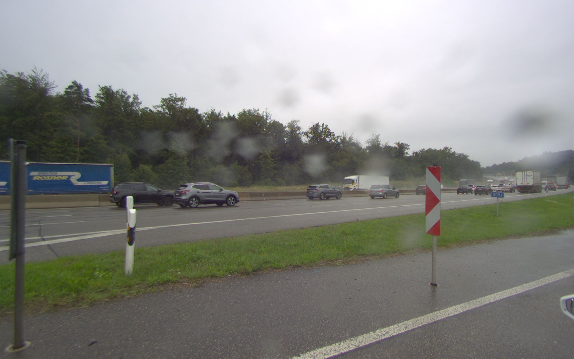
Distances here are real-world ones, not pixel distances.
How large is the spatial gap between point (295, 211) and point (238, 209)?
3357 mm

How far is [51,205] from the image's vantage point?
19.1 meters

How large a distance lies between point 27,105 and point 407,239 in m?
89.7

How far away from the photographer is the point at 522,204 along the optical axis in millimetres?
18822

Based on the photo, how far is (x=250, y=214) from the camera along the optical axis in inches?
473

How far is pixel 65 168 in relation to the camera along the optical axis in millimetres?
31915

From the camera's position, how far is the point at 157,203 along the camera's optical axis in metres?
20.7

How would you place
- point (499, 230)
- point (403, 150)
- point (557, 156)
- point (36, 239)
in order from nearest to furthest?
point (403, 150)
point (36, 239)
point (557, 156)
point (499, 230)

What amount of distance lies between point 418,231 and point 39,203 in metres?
23.2

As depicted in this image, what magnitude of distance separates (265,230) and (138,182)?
65.1 meters

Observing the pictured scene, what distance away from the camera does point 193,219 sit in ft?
33.7

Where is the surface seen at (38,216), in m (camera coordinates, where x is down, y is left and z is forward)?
(1.33, 10.11, 11.85)

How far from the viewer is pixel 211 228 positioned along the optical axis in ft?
26.3

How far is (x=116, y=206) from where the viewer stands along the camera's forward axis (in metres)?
18.8

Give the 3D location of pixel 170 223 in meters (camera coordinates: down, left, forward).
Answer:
(1.26, 3.72, 9.22)

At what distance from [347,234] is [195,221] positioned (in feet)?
16.2

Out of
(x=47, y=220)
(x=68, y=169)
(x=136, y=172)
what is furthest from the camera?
(x=136, y=172)

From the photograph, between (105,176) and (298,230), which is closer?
(298,230)

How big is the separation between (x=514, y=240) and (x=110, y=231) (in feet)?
34.6

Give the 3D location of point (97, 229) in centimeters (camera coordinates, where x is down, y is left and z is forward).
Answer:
(125, 529, 809)

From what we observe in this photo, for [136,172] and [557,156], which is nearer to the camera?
[557,156]

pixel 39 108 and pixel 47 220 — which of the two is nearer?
pixel 47 220

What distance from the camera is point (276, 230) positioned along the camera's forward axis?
299 inches
